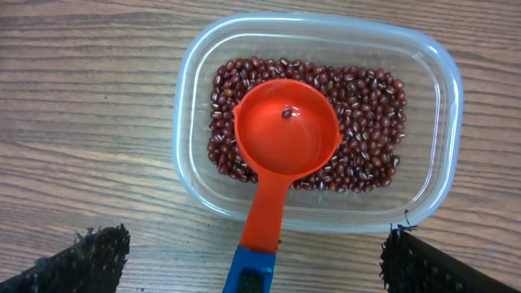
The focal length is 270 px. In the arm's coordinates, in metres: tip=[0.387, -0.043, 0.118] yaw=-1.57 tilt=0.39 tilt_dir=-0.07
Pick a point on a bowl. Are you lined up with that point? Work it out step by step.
Bowl: pixel (328, 40)
Spot straight below the gripper: (256, 205)
Error right in the image: about 0.041 m
Error up in the image: about 0.093 m
Image right, in the arm's axes = (cos(yaw), sin(yaw)) = (cos(-1.57), sin(-1.57)) = (0.001, -1.000)
Image up, in the arm's axes = (-sin(yaw), cos(yaw)) = (1.000, 0.001)
Move = error right * image right + error up * image up = 0.041 * (0.001, -1.000) + 0.093 * (1.000, 0.001) = (0.093, -0.041) m
New position = tip + move = (0.387, -0.043) + (0.093, -0.041) = (0.480, -0.084) m
Length of the move = sqrt(0.093^2 + (-0.041)^2) = 0.102 m
Lined up (within 0.02 m)? 0.102 >= 0.02, so no
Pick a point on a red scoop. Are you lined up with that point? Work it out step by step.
Red scoop: pixel (288, 145)
Spot straight below the gripper: (256, 205)
Error right in the image: about 0.021 m
Error up in the image: about 0.032 m
Image right, in the arm's axes = (cos(yaw), sin(yaw)) = (cos(-1.57), sin(-1.57)) = (0.001, -1.000)
Image up, in the arm's axes = (-sin(yaw), cos(yaw)) = (1.000, 0.001)
Move = error right * image right + error up * image up = 0.021 * (0.001, -1.000) + 0.032 * (1.000, 0.001) = (0.032, -0.021) m
New position = tip + move = (0.387, -0.043) + (0.032, -0.021) = (0.419, -0.064) m
Length of the move = sqrt(0.032^2 + (-0.021)^2) = 0.038 m
Lined up (within 0.02 m)? 0.038 >= 0.02, so no
